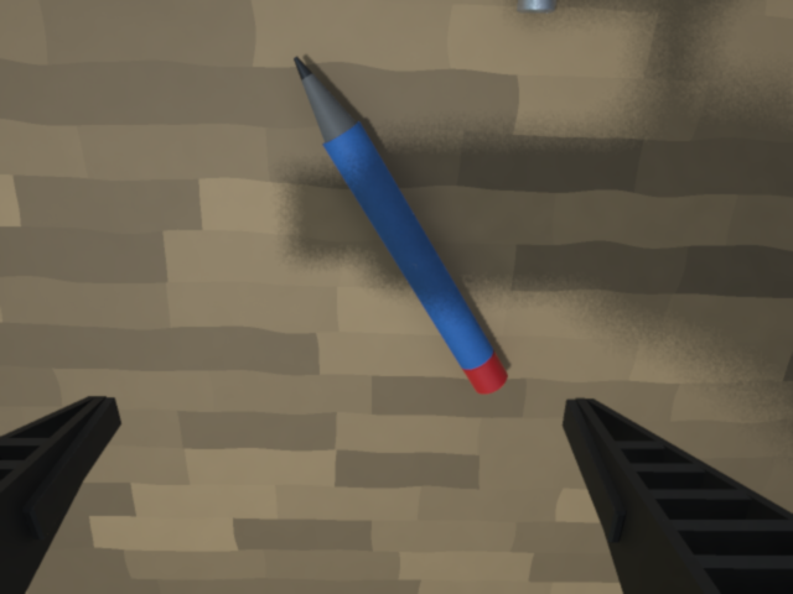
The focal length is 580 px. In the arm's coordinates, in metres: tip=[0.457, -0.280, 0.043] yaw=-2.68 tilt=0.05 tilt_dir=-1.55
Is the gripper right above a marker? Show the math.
Marker: at (403, 235)
Spot straight below the gripper: (363, 225)
Gap right in the image ≈ 0.015 m
Gap up in the image ≈ 0.000 m
Image right, in the arm's axes = (cos(yaw), sin(yaw)) = (cos(-2.68), sin(-2.68)) = (-0.895, -0.445)
Image up, in the arm's axes = (-sin(yaw), cos(yaw)) = (0.445, -0.895)
Move = gap right × image right + gap up × image up = 0.015 × (-0.895, -0.445) + 0.000 × (0.445, -0.895) = (-0.013, -0.007) m
Goal = tip + move = (0.457, -0.280) + (-0.013, -0.007) = (0.444, -0.287) m
Length of the move = √((-0.013)² + (-0.007)²) = 0.015 m
Lined up (within 0.02 m)? 0.015 < 0.02, so yes
